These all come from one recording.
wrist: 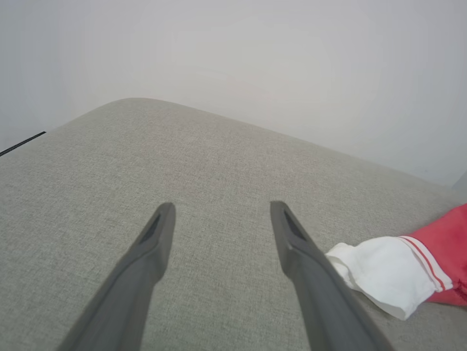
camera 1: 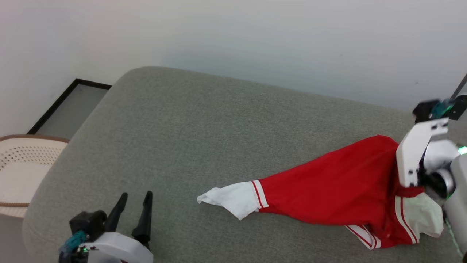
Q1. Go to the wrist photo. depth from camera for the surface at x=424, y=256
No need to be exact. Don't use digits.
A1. Twenty-two centimetres.

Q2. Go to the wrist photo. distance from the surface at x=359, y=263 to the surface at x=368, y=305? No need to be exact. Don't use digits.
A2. Four centimetres.

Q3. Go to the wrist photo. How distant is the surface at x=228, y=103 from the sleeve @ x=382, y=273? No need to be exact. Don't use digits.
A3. Fifty-six centimetres.

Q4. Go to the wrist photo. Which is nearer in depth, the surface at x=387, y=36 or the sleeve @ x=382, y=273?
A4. The sleeve @ x=382, y=273.

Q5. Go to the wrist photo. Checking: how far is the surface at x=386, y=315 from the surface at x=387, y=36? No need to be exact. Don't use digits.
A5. Fifty-seven centimetres.

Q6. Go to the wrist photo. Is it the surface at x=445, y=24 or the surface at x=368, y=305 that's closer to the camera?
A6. The surface at x=368, y=305.

